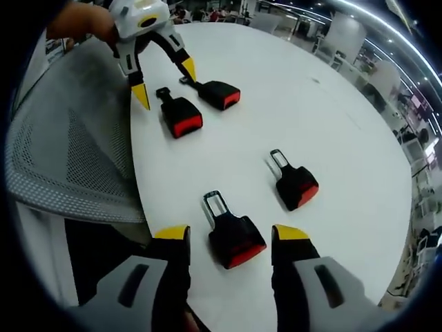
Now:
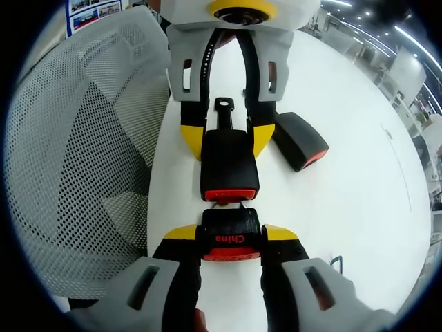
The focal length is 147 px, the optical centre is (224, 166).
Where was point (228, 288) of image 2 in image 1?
[194, 188]
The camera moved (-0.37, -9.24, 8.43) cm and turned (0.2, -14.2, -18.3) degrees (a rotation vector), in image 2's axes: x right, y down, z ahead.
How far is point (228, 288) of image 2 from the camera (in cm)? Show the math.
Same point in image 1: (194, 188)
Lens distortion: too large to triangulate
Estimated depth ≈ 10.4 cm
